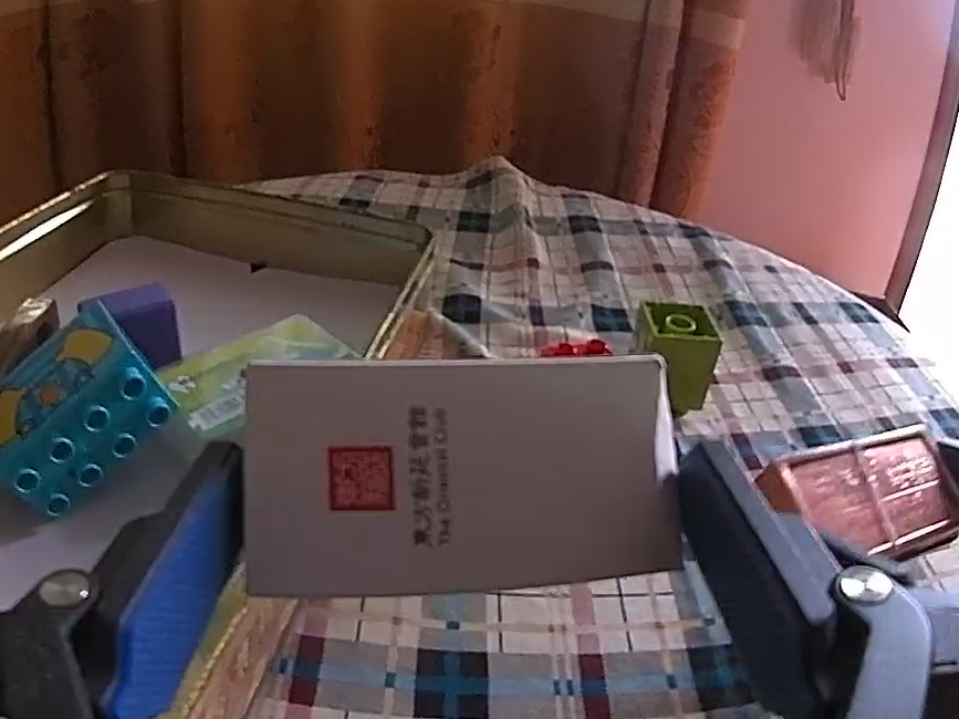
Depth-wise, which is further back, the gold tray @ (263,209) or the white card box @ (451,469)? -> The gold tray.
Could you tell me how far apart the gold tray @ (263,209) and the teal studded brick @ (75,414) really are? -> 0.178 m.
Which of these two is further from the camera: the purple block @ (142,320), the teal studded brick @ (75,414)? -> The purple block.
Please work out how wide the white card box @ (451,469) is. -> 0.040 m.
